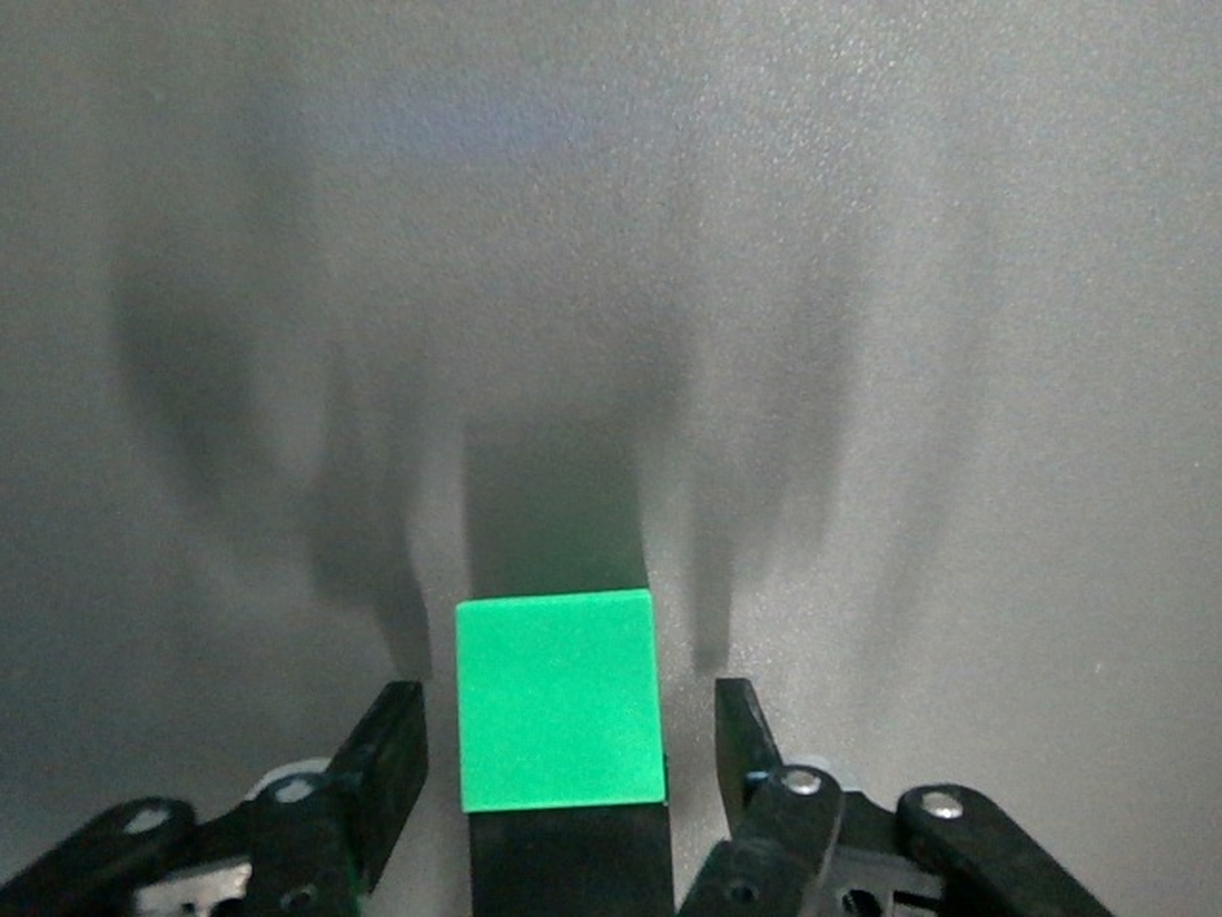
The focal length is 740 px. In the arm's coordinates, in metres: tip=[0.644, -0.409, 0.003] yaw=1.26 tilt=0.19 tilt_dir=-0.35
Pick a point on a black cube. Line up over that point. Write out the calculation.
Black cube: pixel (573, 864)
Spot straight below the gripper: (570, 746)
Offset right in the image ≈ 0.003 m
Offset up in the image ≈ 0.001 m
Image right, in the arm's axes = (cos(yaw), sin(yaw)) = (cos(1.26), sin(1.26)) = (0.306, 0.952)
Image up, in the arm's axes = (-sin(yaw), cos(yaw)) = (-0.952, 0.306)
Move = offset right * image right + offset up * image up = 0.003 * (0.306, 0.952) + 0.001 * (-0.952, 0.306) = (0.000, 0.003) m
New position = tip + move = (0.644, -0.409) + (0.000, 0.003) = (0.644, -0.406) m
Distance to move = sqrt(0.000^2 + 0.003^2) = 0.003 m
Lined up to begin with (within 0.02 m)? 0.003 < 0.02, so yes
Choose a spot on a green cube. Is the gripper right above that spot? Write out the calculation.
Green cube: pixel (558, 696)
Spot straight below the gripper: (570, 746)
Offset right in the image ≈ 0.001 m
Offset up in the image ≈ 0.031 m
Image right, in the arm's axes = (cos(yaw), sin(yaw)) = (cos(1.26), sin(1.26)) = (0.306, 0.952)
Image up, in the arm's axes = (-sin(yaw), cos(yaw)) = (-0.952, 0.306)
Move = offset right * image right + offset up * image up = 0.001 * (0.306, 0.952) + 0.031 * (-0.952, 0.306) = (-0.029, 0.010) m
New position = tip + move = (0.644, -0.409) + (-0.029, 0.010) = (0.615, -0.399) m
Distance to move = sqrt((-0.029)^2 + 0.010^2) = 0.031 m
Lined up (within 0.02 m)? 0.031 >= 0.02, so no
